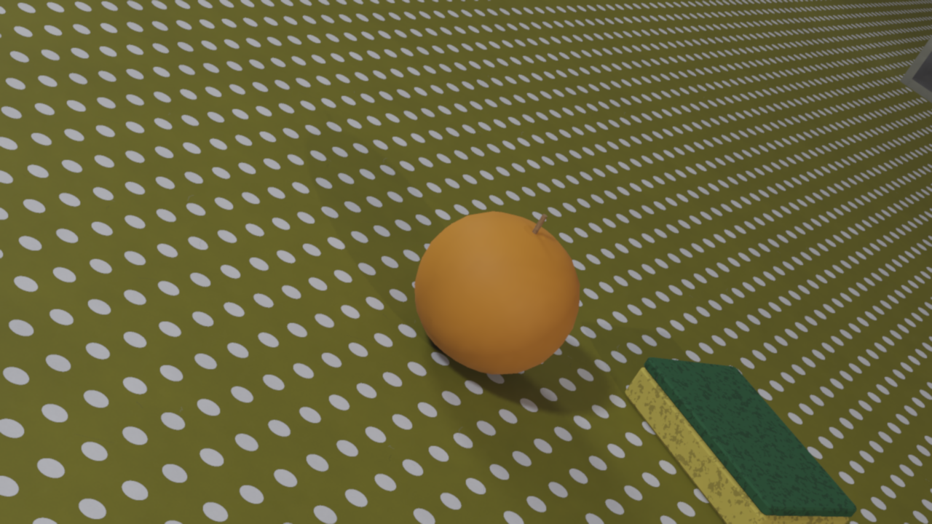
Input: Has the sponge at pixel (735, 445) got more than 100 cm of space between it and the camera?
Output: no
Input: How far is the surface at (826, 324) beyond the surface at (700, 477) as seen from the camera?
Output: 28.2 cm
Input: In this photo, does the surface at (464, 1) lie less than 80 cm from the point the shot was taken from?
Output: no
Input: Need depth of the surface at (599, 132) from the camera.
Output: 112.5 cm
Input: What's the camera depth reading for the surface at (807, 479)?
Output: 75.4 cm
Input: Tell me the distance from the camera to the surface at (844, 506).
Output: 75.0 cm
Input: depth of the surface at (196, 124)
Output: 80.4 cm
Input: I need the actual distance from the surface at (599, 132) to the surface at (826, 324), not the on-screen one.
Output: 22.3 cm
